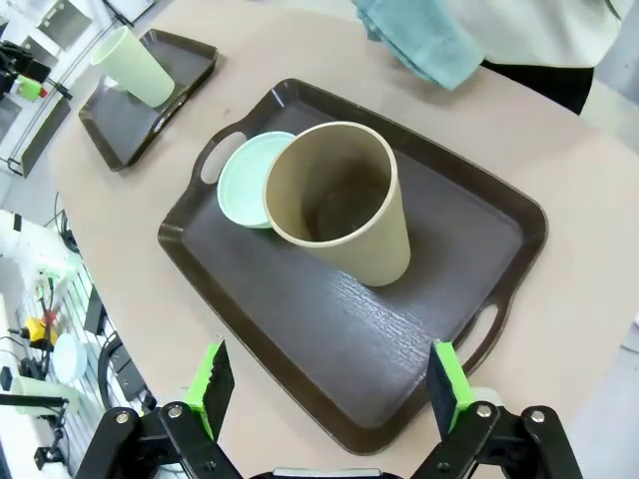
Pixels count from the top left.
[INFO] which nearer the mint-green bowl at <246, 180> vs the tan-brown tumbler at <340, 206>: tan-brown tumbler
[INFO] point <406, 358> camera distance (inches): 12.6
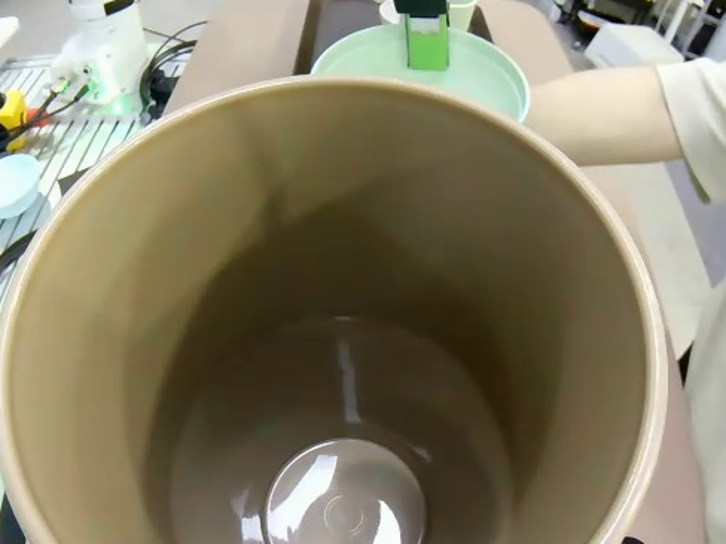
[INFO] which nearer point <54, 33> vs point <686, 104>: point <686, 104>
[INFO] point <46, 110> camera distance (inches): 30.7
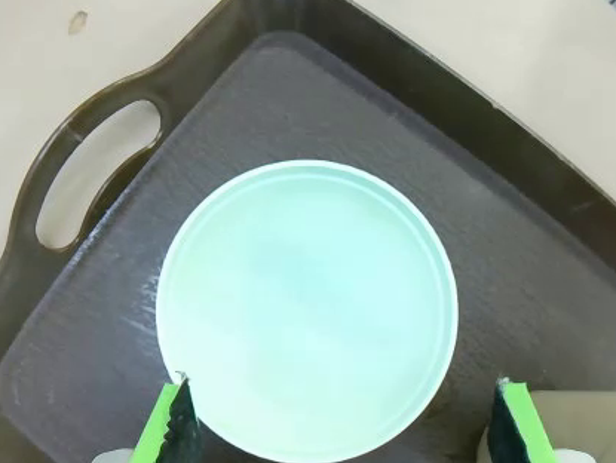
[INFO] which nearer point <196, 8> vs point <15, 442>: point <15, 442>
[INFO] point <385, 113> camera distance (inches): 10.5
